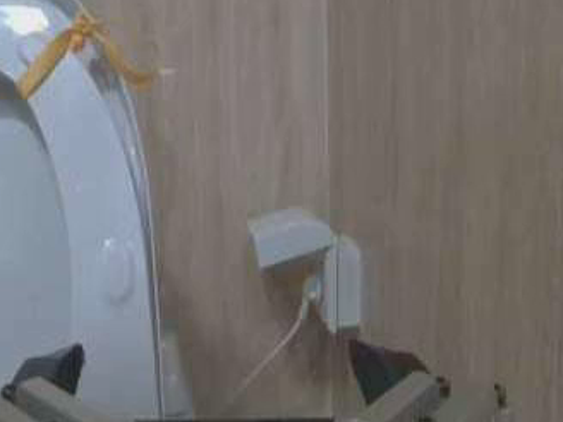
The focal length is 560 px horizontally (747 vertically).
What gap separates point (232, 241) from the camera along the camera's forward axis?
3.108 ft

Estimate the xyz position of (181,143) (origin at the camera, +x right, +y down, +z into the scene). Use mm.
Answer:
(-170, -86, 916)

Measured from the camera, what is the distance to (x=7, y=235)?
588 millimetres

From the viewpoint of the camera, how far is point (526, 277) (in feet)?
1.586

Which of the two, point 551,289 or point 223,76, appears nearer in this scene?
point 551,289

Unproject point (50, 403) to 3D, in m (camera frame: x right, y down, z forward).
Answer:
(-0.062, 0.039, 0.143)

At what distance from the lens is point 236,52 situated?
91.6 cm

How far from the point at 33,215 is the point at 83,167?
7.9 centimetres

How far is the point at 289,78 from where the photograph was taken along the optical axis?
941mm

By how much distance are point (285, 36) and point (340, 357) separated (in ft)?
1.332

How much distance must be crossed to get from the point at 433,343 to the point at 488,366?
0.101 meters

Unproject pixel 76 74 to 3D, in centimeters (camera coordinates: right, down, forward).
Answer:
(-22.2, -11.1, 57.5)

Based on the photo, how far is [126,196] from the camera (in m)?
0.572

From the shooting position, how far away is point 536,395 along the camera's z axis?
476mm

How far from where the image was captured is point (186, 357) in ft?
3.107

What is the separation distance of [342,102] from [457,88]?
326mm

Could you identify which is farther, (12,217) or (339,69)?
(339,69)

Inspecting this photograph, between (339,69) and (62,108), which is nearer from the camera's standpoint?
(62,108)

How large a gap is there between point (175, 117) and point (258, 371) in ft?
1.154

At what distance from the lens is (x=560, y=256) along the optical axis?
17.47 inches

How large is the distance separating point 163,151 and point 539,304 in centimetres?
60.8
